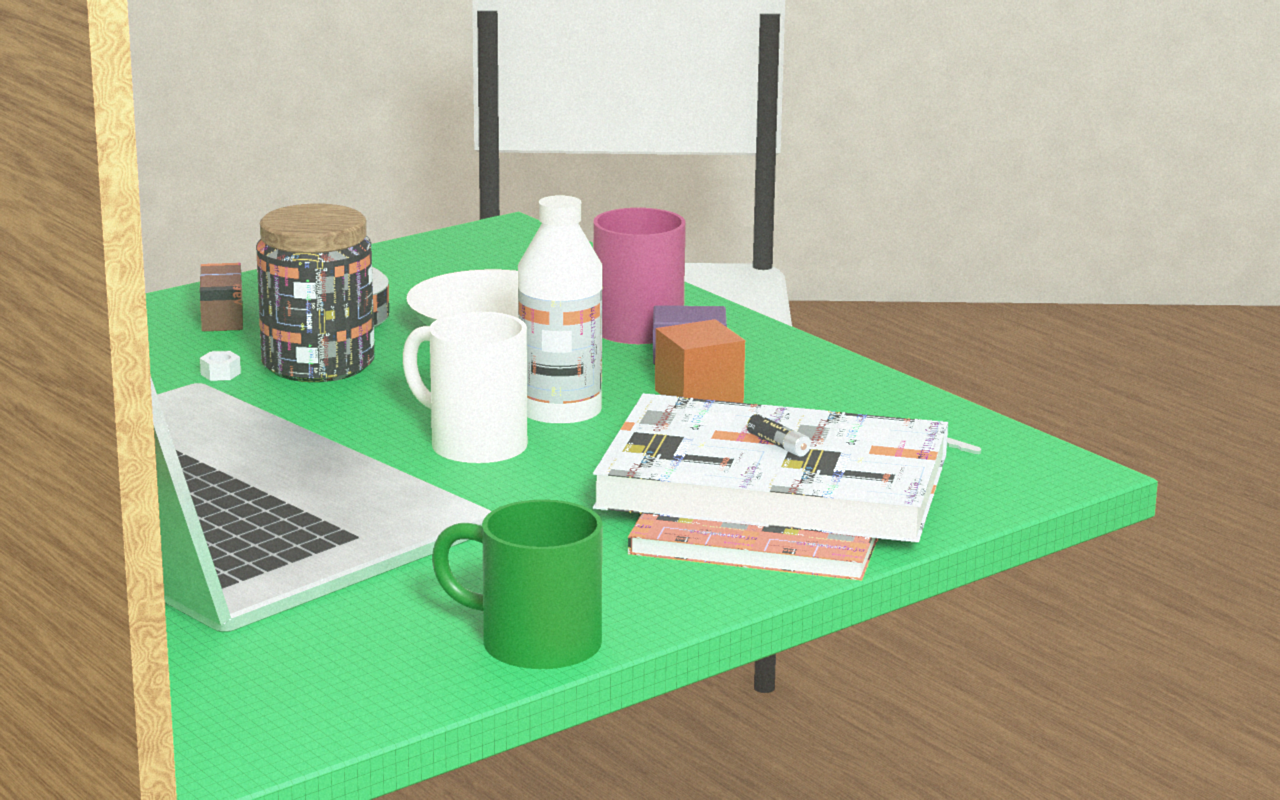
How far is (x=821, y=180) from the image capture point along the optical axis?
15.961 ft

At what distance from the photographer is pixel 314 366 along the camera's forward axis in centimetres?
197.0

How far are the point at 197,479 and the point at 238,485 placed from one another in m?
0.030

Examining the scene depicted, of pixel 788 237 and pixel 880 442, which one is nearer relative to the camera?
pixel 880 442

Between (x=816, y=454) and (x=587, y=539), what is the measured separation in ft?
0.891

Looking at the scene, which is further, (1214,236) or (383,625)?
(1214,236)

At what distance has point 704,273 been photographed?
3.671 meters

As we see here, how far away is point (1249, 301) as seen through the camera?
4949 millimetres

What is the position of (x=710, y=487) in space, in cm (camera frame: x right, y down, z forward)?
(4.6, 5.7, 171.7)

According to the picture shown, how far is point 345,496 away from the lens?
5.762 feet

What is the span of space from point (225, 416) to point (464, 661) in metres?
0.400

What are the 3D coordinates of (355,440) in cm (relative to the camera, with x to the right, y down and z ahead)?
(-20.1, 2.9, 187.7)

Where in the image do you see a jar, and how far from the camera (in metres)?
(315,292), 1.949 metres

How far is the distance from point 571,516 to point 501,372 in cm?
25.6

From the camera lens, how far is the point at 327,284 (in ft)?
6.394

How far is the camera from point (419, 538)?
5.563 ft

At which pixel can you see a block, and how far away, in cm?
(700, 362), 192.4 cm

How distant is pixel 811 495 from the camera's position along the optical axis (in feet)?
5.581

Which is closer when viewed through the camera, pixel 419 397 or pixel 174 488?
pixel 174 488
